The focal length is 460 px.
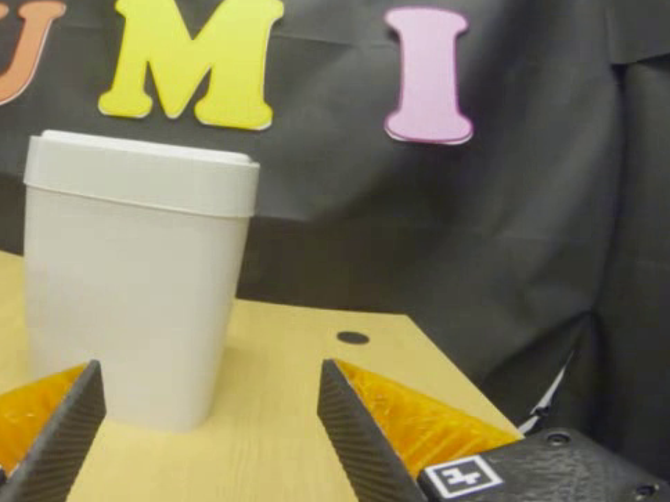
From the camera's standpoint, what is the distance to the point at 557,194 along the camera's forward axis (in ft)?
2.705

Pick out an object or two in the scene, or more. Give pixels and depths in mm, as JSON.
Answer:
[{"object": "bin", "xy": [137, 295], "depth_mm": 334}]

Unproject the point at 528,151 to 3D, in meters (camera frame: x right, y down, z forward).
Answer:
(0.395, -0.199, 0.806)

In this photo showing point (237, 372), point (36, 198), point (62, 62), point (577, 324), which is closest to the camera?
point (36, 198)

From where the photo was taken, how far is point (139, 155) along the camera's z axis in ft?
0.987

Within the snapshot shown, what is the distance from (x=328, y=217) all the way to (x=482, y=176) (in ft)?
1.018

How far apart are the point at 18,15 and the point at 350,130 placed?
2.598 ft

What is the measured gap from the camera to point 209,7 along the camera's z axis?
0.719m

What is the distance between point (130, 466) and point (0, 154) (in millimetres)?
780

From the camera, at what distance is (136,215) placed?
313mm

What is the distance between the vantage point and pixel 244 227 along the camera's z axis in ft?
1.184

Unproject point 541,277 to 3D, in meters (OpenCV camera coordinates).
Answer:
(0.438, 0.079, 0.859)

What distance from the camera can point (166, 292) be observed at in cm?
33.8

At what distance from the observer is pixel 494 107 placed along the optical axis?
0.781m

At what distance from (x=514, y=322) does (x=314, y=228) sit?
1.588 ft

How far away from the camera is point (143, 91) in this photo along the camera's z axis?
741 millimetres

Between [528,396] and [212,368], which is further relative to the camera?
[528,396]
